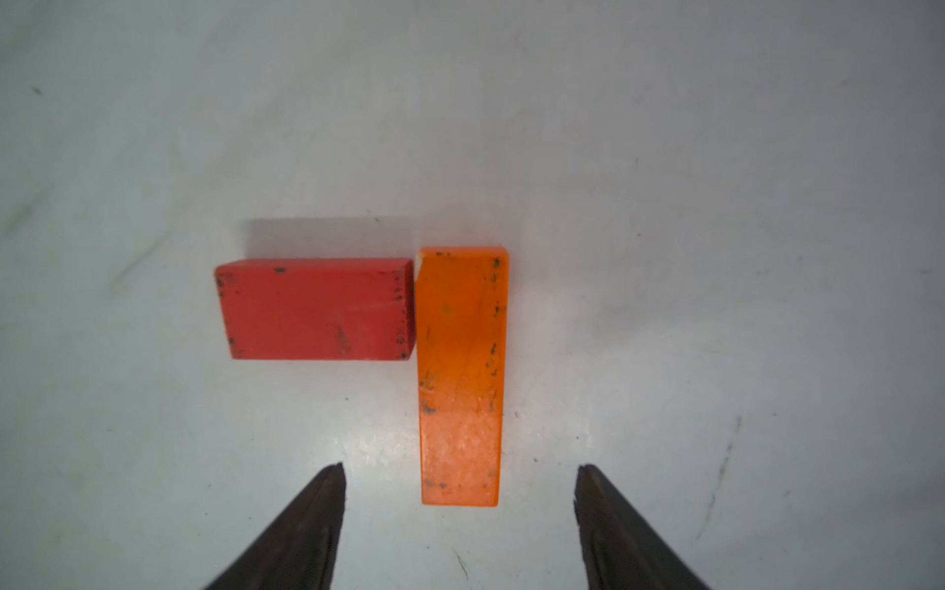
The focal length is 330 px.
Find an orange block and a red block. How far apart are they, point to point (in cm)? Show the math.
Orange block: pixel (460, 377), depth ~ 10.5 cm
Red block: pixel (314, 309), depth ~ 10.2 cm
Offset across the image ~ 5.0 cm
Depth offset = 10.5 - 10.2 = 0.3 cm
Total distance = sqrt(offset across the image**2 + depth offset**2) = sqrt(5.0**2 + 0.3**2) = 5.0 cm
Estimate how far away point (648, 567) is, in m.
0.061
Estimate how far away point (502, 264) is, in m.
0.095
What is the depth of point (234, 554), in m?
0.147
